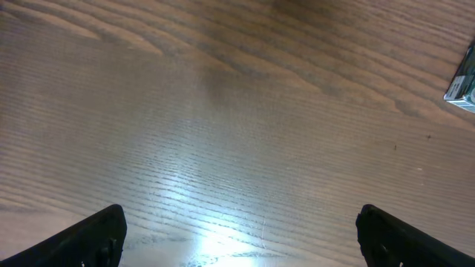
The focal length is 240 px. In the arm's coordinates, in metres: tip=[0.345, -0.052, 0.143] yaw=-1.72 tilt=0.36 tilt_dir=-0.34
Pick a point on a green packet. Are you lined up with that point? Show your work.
Green packet: at (459, 96)
Spot straight below the gripper: (227, 151)
Error right in the picture: about 0.231 m
Error up in the picture: about 0.060 m
Picture right, in the arm's axes = (cos(yaw), sin(yaw)) = (cos(-1.72), sin(-1.72)) = (-0.149, -0.989)
Picture up, in the arm's axes = (-sin(yaw), cos(yaw)) = (0.989, -0.149)
Move = error right * picture right + error up * picture up = 0.231 * (-0.149, -0.989) + 0.060 * (0.989, -0.149) = (0.025, -0.237) m
New position = tip + move = (0.345, -0.052) + (0.025, -0.237) = (0.370, -0.289) m
Distance to move = sqrt(0.025^2 + (-0.237)^2) = 0.238 m
Lined up (within 0.02 m)? 0.238 >= 0.02, so no
